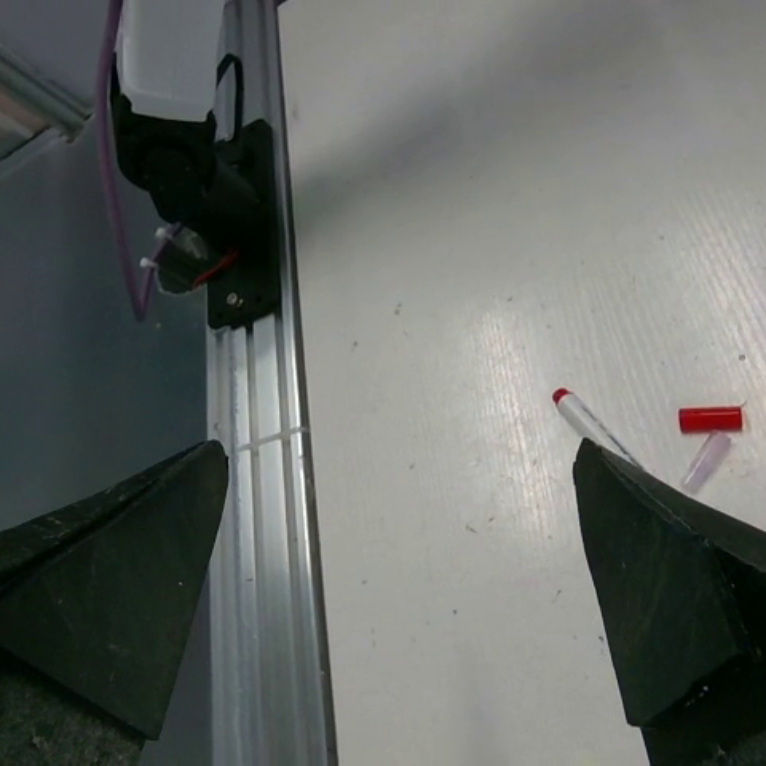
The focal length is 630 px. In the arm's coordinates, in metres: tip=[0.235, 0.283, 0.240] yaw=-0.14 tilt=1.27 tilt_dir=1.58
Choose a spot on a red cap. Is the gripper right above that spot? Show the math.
Red cap: pixel (696, 418)
Going straight down, the gripper lands at: (601, 547)
Offset right in the picture ≈ 0.058 m
Offset up in the picture ≈ 0.063 m
Picture right, in the arm's axes = (cos(yaw), sin(yaw)) = (cos(-0.14), sin(-0.14)) = (0.990, -0.140)
Picture up, in the arm's axes = (-sin(yaw), cos(yaw)) = (0.140, 0.990)
Move = offset right * picture right + offset up * picture up = 0.058 * (0.990, -0.140) + 0.063 * (0.140, 0.990) = (0.066, 0.054) m
Goal = tip + move = (0.235, 0.283) + (0.066, 0.054) = (0.301, 0.337) m
Distance to move = sqrt(0.066^2 + 0.054^2) = 0.085 m
Lined up (within 0.02 m)? 0.085 >= 0.02, so no
